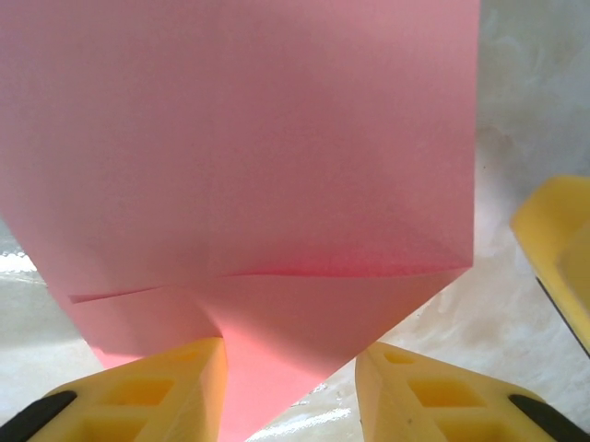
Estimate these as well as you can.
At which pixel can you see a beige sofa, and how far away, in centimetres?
There isn't a beige sofa in this view.
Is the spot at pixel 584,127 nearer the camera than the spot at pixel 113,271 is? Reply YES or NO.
NO
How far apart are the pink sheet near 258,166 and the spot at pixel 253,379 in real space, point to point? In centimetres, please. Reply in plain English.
Looks like 6.1 cm.
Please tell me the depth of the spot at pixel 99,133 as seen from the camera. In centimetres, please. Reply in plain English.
The depth is 7.6 cm.
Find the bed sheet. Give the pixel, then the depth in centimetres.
I'd need a view that shows the bed sheet, and this one doesn't.
